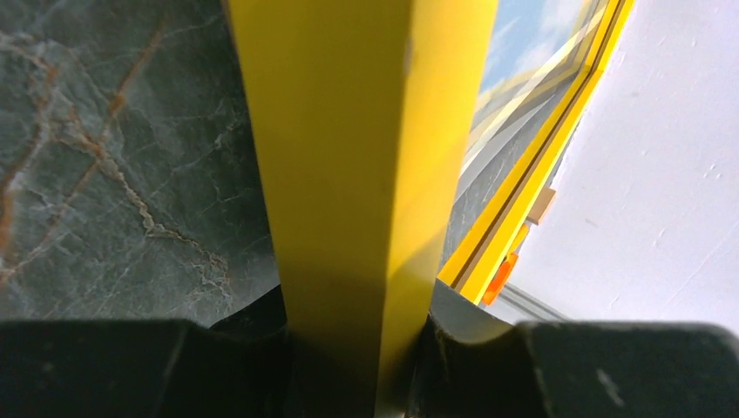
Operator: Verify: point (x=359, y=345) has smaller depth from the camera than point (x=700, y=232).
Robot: yes
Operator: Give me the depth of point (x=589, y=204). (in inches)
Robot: roughly 24.2 inches
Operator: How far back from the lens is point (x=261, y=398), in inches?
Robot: roughly 2.2 inches
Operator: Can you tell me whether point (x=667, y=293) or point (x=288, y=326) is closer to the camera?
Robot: point (x=288, y=326)
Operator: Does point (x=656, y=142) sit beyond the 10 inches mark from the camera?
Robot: yes
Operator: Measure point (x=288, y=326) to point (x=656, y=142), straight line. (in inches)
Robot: roughly 24.9 inches
